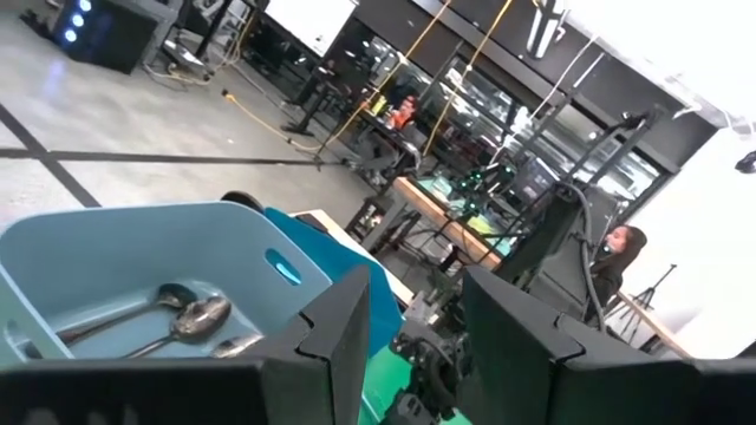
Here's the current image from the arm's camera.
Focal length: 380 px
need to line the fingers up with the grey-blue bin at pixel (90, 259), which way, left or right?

My answer: left.

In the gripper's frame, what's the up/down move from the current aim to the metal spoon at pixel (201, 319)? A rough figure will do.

0.18 m down in the wrist view.

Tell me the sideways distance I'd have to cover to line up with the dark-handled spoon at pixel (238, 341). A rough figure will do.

That's 0.17 m left.

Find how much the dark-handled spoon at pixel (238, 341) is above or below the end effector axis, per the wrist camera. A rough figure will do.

0.21 m down.

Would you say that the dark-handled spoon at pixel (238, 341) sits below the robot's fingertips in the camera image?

Yes.

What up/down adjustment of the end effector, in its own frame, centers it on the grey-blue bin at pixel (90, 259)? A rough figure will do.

The up/down offset of the grey-blue bin at pixel (90, 259) from the tool axis, in the gripper's frame, is 0.09 m down.

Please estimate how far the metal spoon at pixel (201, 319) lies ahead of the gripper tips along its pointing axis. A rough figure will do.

Something like 0.24 m.

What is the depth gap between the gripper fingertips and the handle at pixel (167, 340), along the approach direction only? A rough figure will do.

0.22 m ahead.

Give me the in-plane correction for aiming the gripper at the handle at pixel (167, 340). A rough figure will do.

0.23 m left and 0.19 m down should do it.

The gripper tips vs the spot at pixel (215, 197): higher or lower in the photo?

The gripper tips are lower in the photo.

